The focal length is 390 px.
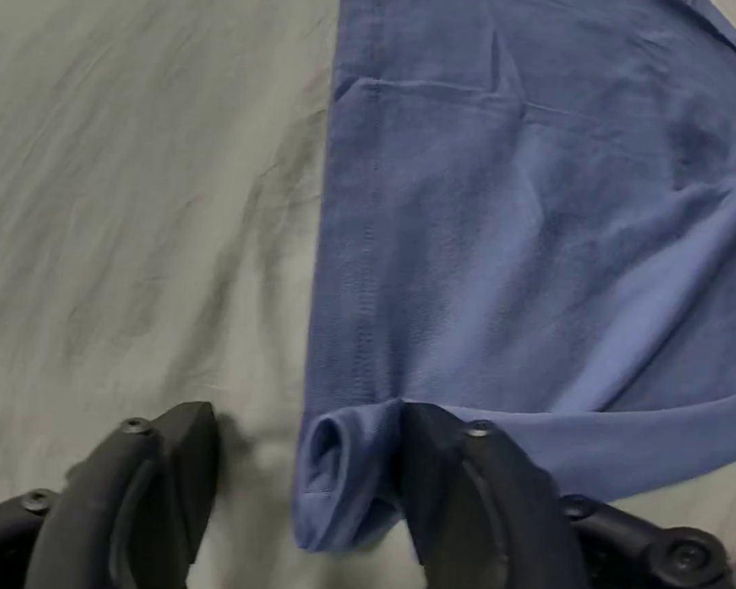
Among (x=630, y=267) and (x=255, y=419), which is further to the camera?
(x=630, y=267)

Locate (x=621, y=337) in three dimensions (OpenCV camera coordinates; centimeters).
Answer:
(10.2, 2.0, 13.6)

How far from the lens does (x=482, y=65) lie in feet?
0.56

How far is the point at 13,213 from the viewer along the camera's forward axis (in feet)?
0.36

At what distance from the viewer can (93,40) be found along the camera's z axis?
14.2 cm

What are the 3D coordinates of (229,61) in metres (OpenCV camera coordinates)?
(-0.061, -0.106, 0.147)

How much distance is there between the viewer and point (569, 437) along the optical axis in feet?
0.45

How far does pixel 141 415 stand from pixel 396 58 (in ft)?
0.60

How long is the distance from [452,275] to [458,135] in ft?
0.20

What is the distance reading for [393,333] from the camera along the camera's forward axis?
12.5cm

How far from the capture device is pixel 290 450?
10.9 centimetres

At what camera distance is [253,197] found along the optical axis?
5.05 inches

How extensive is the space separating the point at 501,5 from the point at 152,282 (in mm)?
259

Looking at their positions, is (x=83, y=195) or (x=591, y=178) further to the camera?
(x=591, y=178)

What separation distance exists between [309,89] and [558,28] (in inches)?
7.41

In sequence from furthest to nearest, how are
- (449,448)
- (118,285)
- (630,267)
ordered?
1. (630,267)
2. (118,285)
3. (449,448)

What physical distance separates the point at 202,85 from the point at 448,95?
0.366ft

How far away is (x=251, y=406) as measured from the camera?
0.11 meters

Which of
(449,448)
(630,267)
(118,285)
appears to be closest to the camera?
(449,448)

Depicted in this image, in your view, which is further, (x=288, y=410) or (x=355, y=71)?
(x=355, y=71)

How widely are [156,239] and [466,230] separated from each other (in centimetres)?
11.1

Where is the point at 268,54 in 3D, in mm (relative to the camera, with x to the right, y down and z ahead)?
(-44, -111, 151)

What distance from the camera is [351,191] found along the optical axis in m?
0.14
